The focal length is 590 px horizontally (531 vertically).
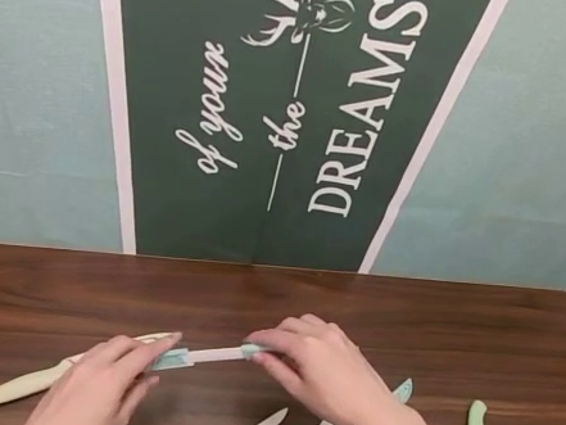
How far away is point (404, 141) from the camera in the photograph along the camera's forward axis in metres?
0.625

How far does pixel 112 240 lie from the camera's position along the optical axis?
0.733m

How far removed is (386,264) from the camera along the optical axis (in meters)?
0.788

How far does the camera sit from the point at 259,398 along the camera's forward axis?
0.636 m

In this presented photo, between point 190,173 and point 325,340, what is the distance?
27.0 centimetres

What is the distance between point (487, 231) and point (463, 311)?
4.99 inches

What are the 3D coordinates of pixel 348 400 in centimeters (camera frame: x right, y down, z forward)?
(5.1, 16.4, 45.0)

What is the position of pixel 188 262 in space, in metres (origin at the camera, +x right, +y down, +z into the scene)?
(-0.123, 0.073, 0.777)

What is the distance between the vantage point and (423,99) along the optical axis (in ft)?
1.916

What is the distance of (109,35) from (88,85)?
6.2cm

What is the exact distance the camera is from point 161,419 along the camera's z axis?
0.602 m

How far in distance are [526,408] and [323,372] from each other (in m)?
0.358

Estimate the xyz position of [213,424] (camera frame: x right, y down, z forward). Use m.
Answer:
(-0.074, 0.249, 0.610)

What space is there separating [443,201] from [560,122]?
0.513 ft

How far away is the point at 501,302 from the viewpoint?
804mm

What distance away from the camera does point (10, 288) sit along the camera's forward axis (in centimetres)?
68.7

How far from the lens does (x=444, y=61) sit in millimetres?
551
